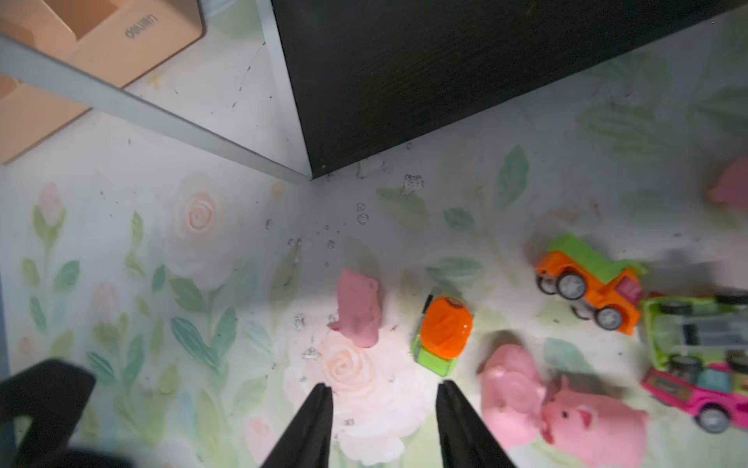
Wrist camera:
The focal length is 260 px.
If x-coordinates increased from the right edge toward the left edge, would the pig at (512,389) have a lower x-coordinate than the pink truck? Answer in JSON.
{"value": "no"}
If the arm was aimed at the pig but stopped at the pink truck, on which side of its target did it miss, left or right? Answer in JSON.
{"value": "right"}
